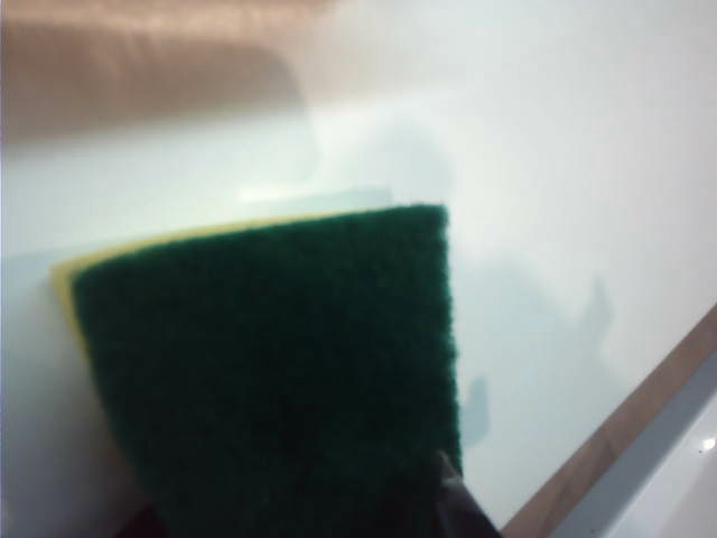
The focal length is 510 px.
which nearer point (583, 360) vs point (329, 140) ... Point (329, 140)
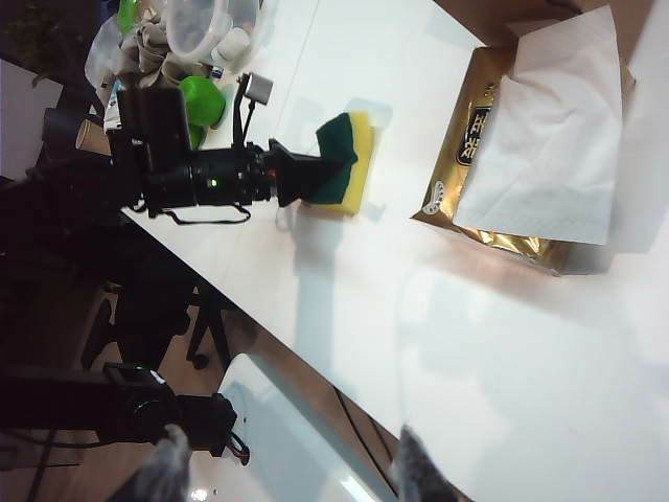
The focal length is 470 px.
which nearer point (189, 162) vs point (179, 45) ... Point (189, 162)
